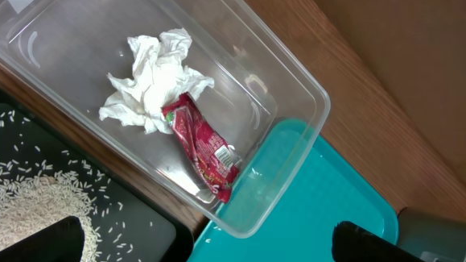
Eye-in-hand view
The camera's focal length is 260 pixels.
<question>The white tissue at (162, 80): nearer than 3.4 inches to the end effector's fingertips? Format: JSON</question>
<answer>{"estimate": false}</answer>
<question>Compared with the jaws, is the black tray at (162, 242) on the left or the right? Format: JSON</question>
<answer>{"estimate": "left"}</answer>
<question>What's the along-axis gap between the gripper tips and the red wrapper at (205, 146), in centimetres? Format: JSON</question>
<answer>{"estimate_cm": 20.4}</answer>
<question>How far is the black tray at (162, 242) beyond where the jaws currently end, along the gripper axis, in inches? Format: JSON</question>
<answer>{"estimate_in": 6.2}</answer>
